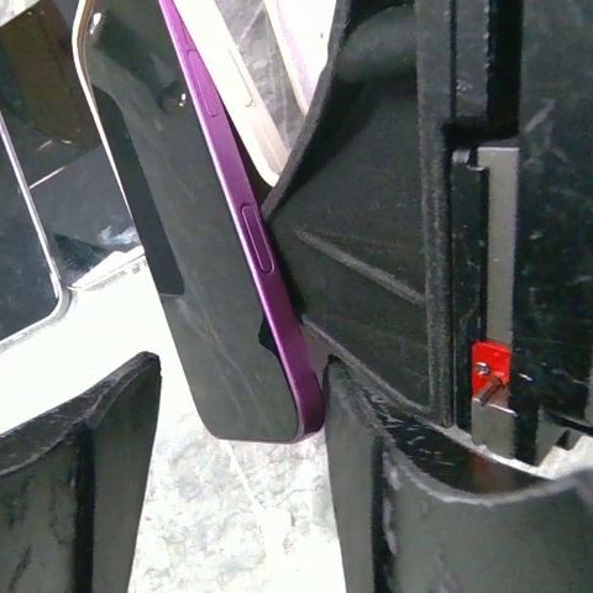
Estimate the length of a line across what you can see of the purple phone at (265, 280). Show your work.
Physical size ≈ 10.1 cm
Endpoints: (193, 42), (311, 433)
Size in the image = √((311 − 193)² + (433 − 42)²) = 408 px
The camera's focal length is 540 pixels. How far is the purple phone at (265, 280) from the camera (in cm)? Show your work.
Distance from the camera = focal length × physical size / size in the image = 540 × 10.1 / 408 = 13.4 cm
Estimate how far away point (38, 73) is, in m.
0.269
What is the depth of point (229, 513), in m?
0.240
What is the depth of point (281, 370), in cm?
12.9
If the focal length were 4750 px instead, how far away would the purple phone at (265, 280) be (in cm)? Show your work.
Distance from the camera = focal length × physical size / size in the image = 4750 × 10.1 / 408 = 117.6 cm
